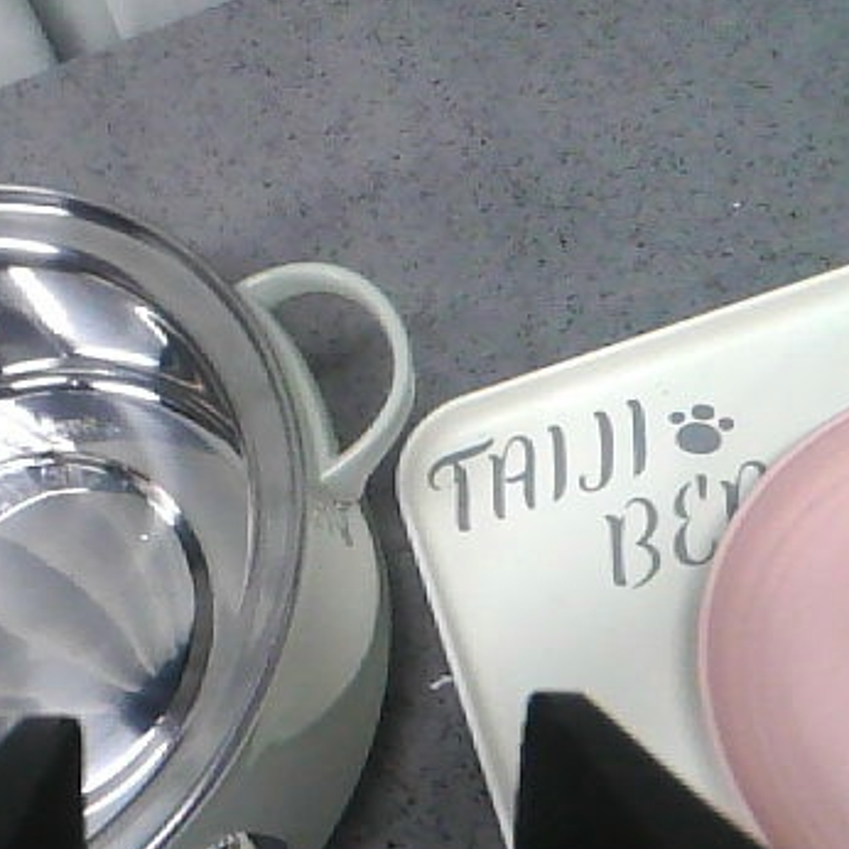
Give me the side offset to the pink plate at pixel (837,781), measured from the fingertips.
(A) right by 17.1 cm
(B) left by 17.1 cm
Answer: (A)
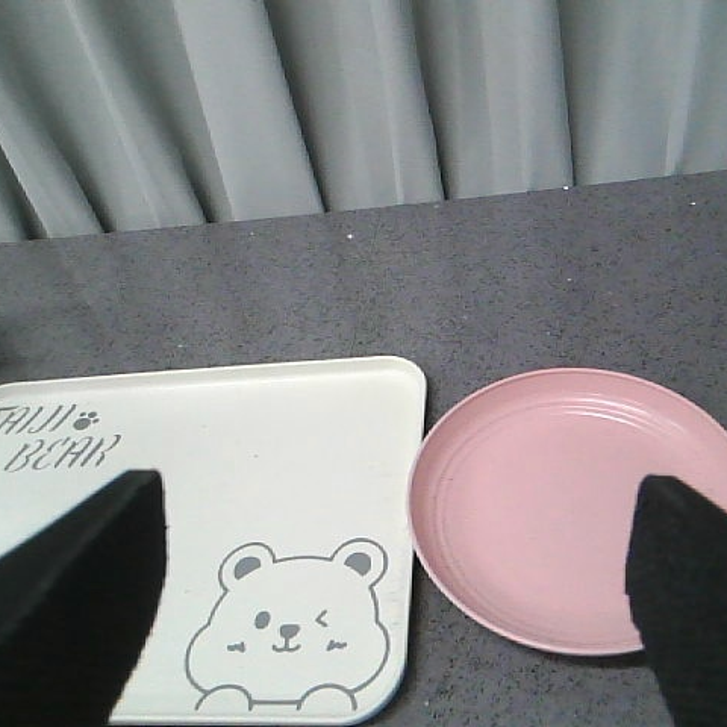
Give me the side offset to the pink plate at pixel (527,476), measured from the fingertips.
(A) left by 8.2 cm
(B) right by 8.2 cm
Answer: (B)
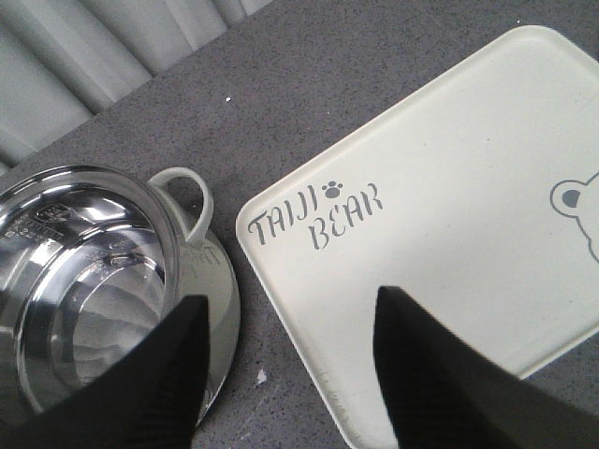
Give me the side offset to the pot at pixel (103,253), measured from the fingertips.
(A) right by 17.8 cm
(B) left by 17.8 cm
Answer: (B)
